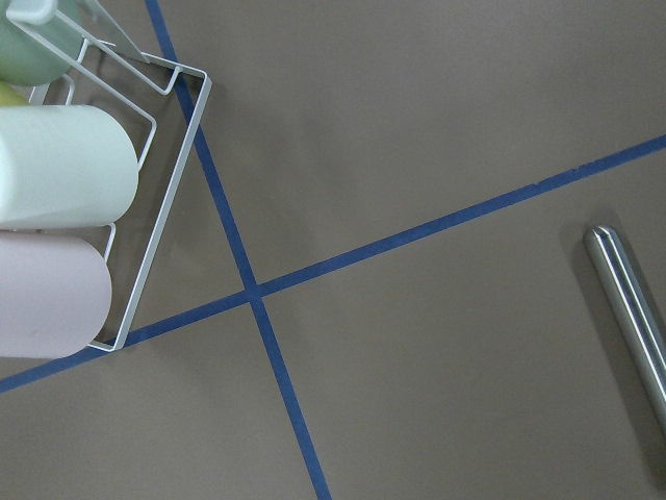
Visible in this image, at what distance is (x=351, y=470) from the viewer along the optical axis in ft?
1.18

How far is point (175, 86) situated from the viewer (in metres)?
0.39

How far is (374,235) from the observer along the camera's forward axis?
0.37m

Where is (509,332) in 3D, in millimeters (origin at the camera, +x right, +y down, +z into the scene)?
(132, 60, 364)

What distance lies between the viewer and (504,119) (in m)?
0.38

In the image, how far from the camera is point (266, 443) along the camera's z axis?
0.36 m

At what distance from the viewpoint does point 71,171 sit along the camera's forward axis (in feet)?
0.85

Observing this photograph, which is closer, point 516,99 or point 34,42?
point 34,42

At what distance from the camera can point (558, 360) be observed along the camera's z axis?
36.2 centimetres

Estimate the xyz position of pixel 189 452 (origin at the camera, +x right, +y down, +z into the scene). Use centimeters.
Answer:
(-10.8, 15.1, 36.5)

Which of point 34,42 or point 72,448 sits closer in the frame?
point 34,42

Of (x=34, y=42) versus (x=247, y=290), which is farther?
(x=247, y=290)

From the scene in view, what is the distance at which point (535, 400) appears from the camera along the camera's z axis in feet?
1.18

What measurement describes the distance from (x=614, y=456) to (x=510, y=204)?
20.1 cm

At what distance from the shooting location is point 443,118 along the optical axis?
0.38 meters

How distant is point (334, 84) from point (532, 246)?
19.8 cm

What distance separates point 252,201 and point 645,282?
306 mm

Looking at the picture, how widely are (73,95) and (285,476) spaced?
342 mm

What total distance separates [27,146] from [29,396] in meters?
0.23

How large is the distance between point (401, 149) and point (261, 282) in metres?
0.15

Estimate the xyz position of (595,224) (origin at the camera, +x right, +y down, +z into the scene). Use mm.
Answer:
(200, -22, 369)
